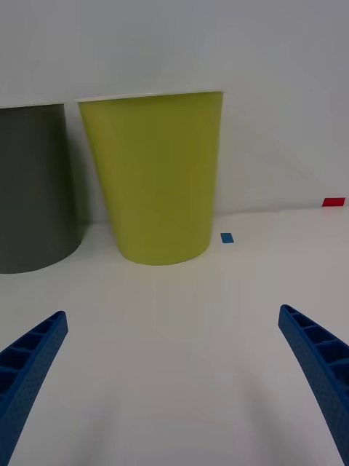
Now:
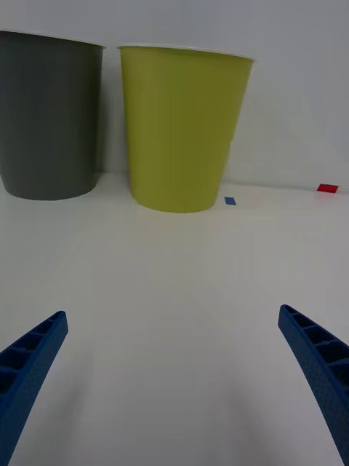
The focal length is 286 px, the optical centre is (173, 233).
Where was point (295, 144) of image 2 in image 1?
[289, 163]
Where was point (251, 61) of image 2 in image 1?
[221, 92]
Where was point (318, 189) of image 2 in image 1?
[323, 205]
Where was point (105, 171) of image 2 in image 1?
[91, 222]
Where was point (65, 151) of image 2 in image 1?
[37, 217]
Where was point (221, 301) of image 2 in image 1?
[223, 389]
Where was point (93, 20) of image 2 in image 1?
[53, 76]
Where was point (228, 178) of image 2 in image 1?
[223, 208]
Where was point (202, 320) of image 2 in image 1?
[201, 424]
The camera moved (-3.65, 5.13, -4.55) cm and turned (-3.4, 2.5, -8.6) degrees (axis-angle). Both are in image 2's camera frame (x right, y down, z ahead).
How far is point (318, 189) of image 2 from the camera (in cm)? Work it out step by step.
Same point in image 1: (323, 205)
Lens distortion: small
Corrected for the turn = (323, 205) rotated by (3.4, -2.5, 8.6) degrees = (312, 210)
Disparity in y = 210 - 189 = 21 px
Pixels from centre = 210 - 233 = -23 px
Depth = (focal length * move down - pixels from centre * move ahead) / disparity = (286 * 5.13 - (-23) * (-4.55)) / 21 = (1467.18 - 104.65) / 21 = 1362.53 / 21 = 64.9 cm
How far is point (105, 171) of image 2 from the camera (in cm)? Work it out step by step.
Same point in image 1: (91, 222)
Lens distortion: small
Corrected for the turn = (91, 222) rotated by (3.4, -2.5, 8.6) degrees = (81, 191)
Disparity in x = 81 - 105 = -24 px
Pixels from centre = 81 - 173 = -92 px
Depth = (focal length * move right - pixels from centre * move ahead) / disparity = (286 * (-3.65) - (-92) * (-4.55)) / (-24) = (-1043.9 - 418.6) / (-24) = -1462.5 / (-24) = 60.9 cm
